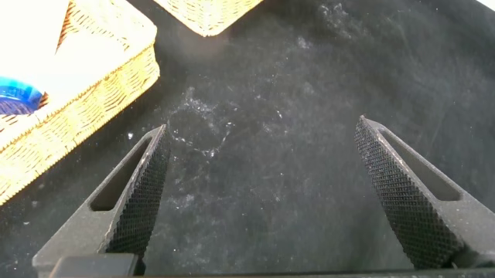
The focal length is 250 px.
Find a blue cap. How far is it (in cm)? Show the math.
Location: (21, 96)
Endpoints: (21, 82), (21, 113)
Apparent size = 113 - 82 = 31 px
True size ≈ 3.1 cm
Depth = focal length × true size / apparent size = 250 × 3.1 / 31 = 25.0 cm
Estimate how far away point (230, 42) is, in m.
0.360
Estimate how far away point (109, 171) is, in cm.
25.3
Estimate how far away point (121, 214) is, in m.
0.069
